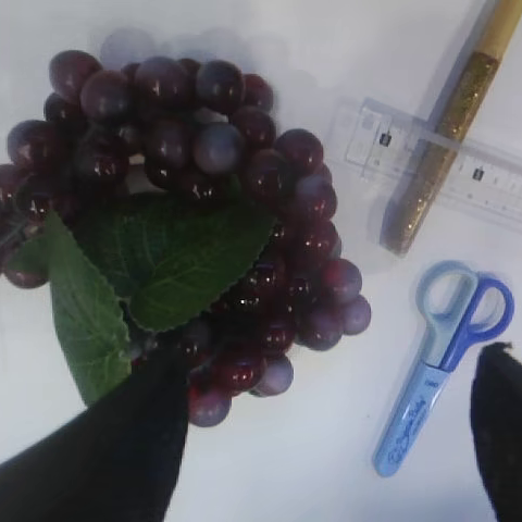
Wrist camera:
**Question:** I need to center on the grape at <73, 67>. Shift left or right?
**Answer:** left

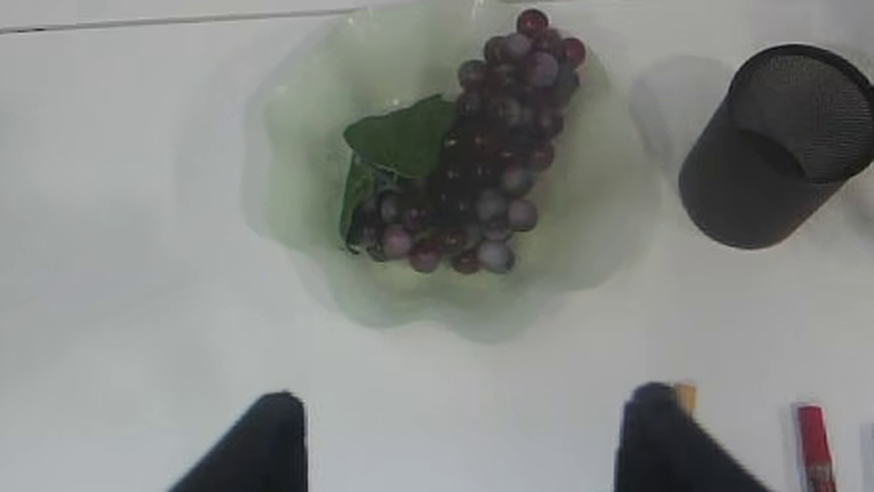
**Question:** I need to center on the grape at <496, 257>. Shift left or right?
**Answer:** right

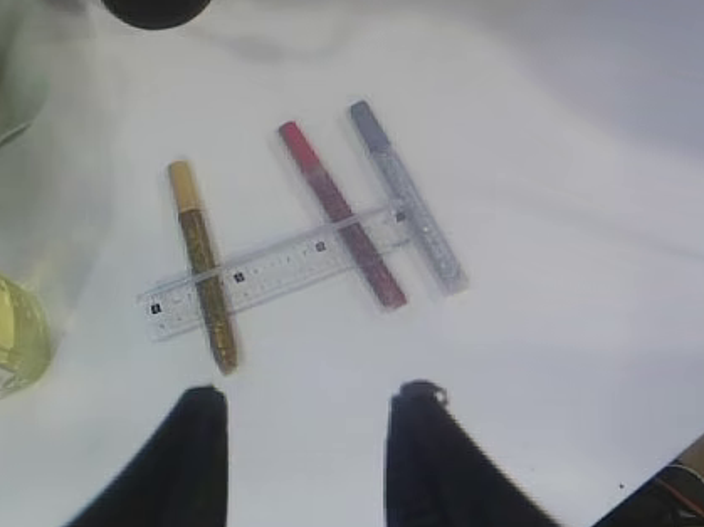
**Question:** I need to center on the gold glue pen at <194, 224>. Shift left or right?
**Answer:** left

